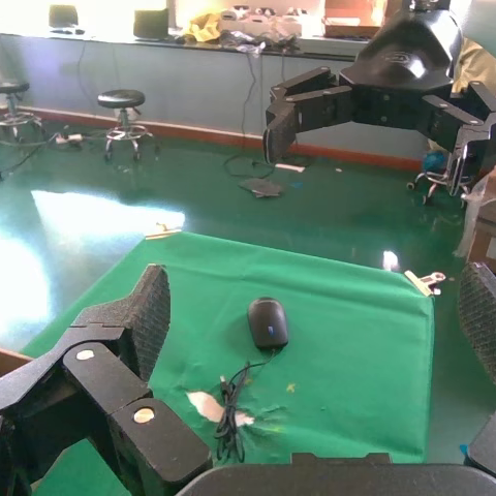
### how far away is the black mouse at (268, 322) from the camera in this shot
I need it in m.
About 0.711 metres.

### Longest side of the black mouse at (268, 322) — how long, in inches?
About 3.6 inches.

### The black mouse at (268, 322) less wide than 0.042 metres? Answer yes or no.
No.

